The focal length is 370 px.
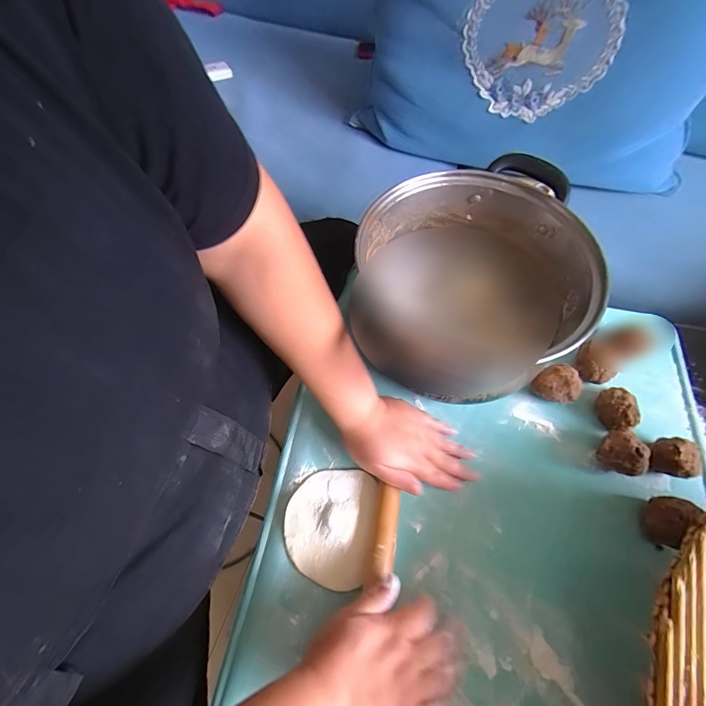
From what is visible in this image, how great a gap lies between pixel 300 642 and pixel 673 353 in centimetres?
56.6

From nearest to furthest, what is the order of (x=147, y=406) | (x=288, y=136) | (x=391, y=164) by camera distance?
(x=147, y=406), (x=391, y=164), (x=288, y=136)

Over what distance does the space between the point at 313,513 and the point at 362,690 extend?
14.9 centimetres

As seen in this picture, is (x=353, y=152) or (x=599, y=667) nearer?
(x=599, y=667)

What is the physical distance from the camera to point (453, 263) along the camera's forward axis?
1.780 ft

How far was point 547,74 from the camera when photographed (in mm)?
625

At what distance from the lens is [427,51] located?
69.2cm

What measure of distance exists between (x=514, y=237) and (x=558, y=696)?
481 millimetres

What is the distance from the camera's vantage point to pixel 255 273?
1.007ft

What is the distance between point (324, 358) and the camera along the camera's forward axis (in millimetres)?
350

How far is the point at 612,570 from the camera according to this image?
1.246ft

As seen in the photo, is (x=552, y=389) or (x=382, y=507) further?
(x=552, y=389)

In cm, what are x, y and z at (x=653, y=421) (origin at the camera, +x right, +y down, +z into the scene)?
(37.5, 8.6, 46.2)

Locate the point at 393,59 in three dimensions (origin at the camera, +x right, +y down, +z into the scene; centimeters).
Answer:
(7.8, -56.5, 71.3)

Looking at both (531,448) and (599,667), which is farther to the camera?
(531,448)

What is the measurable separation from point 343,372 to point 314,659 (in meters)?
0.233

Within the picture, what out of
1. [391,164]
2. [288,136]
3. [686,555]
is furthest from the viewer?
[288,136]

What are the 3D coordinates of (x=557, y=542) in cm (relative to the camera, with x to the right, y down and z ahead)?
(21.7, 20.1, 39.4)

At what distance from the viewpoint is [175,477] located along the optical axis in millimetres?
254

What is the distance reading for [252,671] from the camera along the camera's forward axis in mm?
336

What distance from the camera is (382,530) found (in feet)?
1.197

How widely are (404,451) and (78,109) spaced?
0.348 meters

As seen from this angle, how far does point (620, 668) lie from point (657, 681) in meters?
0.132
